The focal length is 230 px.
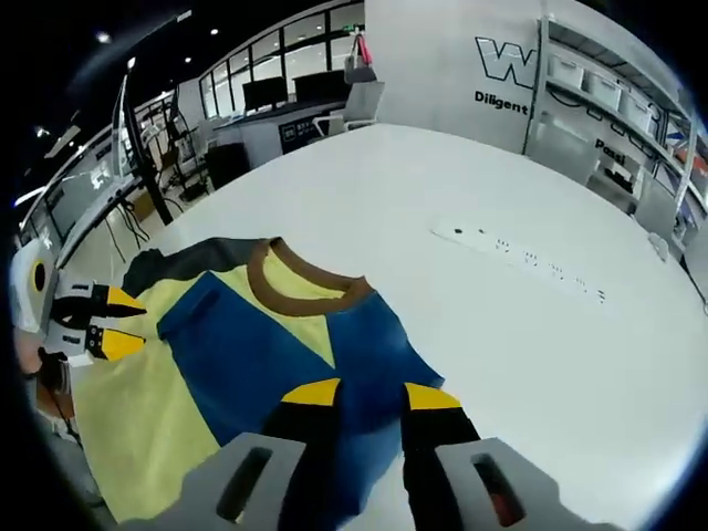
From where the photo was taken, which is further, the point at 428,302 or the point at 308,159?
the point at 308,159

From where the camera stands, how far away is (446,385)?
150mm

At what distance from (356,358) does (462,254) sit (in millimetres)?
162

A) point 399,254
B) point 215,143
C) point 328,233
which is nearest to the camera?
point 399,254

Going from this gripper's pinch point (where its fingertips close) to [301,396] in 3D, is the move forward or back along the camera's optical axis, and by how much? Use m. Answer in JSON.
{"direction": "back", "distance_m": 0.040}

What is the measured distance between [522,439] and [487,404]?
0.147ft

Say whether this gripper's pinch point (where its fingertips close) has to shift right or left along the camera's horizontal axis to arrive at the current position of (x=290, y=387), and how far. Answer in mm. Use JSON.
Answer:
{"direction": "left", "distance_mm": 65}

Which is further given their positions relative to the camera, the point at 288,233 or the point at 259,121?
the point at 259,121

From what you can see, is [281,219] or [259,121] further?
[259,121]

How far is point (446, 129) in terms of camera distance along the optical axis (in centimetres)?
193.9

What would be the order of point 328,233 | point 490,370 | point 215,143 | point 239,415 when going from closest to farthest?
point 239,415 < point 490,370 < point 328,233 < point 215,143

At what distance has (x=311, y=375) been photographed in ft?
0.496

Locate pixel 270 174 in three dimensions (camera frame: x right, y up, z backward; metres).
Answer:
(-0.207, 0.220, -0.434)

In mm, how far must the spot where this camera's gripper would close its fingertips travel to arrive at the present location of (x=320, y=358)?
57

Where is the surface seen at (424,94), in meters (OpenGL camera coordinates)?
(0.565, 1.829, -1.760)

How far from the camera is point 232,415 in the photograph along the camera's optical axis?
0.415 ft

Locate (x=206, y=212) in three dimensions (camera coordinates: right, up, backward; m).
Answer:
(-0.297, 0.119, -0.344)

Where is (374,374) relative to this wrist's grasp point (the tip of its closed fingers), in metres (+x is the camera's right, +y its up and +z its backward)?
(-0.007, -0.012, -0.026)

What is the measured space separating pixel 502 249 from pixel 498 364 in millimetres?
151

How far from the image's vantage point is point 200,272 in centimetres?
22.6

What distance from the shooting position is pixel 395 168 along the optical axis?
41.4 centimetres

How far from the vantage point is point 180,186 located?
8.729 ft

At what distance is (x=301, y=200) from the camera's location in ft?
1.102

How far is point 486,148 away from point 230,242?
724mm

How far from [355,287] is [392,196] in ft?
0.620

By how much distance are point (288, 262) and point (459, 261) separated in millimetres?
182

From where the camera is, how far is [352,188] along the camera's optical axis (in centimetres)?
35.5
